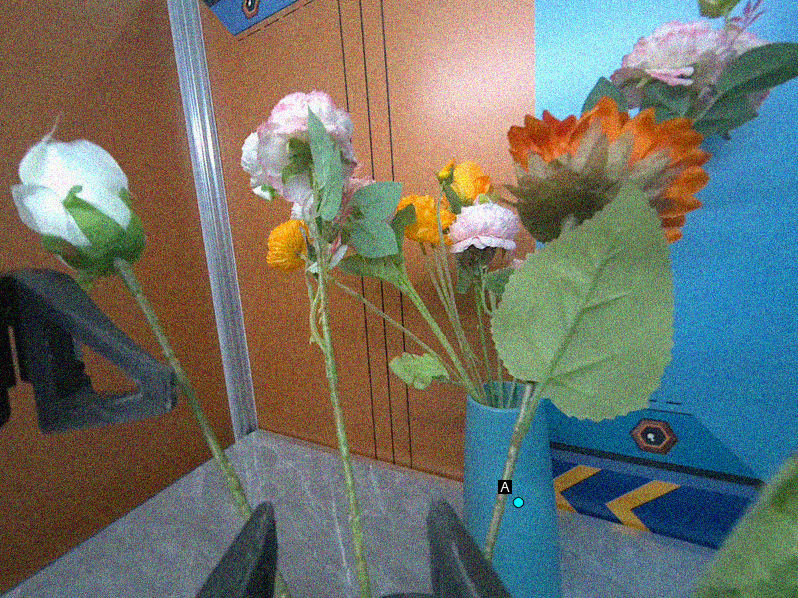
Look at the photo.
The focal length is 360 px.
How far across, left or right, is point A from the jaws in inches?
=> right by 6.3
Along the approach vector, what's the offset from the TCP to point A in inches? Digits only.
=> 6.5
